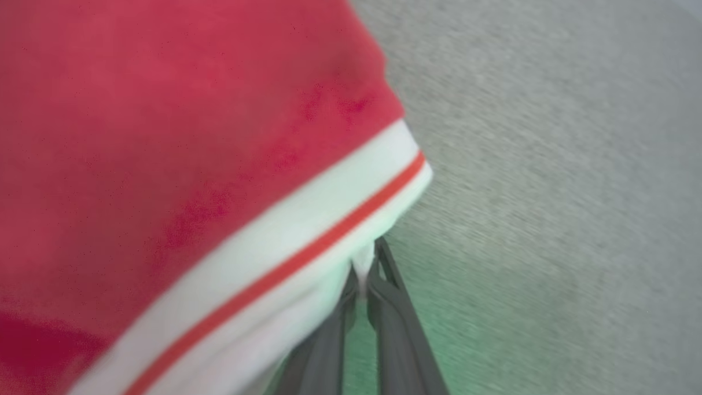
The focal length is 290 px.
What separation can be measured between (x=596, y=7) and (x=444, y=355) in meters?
0.20

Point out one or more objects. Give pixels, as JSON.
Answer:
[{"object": "garment", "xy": [159, 131]}]

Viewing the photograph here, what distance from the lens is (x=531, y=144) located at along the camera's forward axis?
123mm

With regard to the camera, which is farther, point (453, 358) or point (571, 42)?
point (571, 42)

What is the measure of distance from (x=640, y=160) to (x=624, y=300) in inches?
2.78

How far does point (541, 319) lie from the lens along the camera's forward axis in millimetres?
112

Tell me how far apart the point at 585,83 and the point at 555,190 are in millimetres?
62

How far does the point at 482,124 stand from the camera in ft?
0.39

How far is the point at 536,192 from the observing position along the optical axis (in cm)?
11.9

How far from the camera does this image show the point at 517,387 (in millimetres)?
107

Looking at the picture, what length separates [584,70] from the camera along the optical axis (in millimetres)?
137

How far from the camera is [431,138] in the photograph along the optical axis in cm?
11.4

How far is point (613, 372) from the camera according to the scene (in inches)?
4.58

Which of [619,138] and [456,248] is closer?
[456,248]

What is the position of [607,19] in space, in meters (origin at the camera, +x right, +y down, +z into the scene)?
(0.144, -0.099, 0.149)

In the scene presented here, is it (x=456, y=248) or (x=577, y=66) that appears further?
(x=577, y=66)

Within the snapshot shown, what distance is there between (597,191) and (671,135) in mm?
72

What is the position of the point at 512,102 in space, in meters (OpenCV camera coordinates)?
(0.072, -0.042, 0.124)
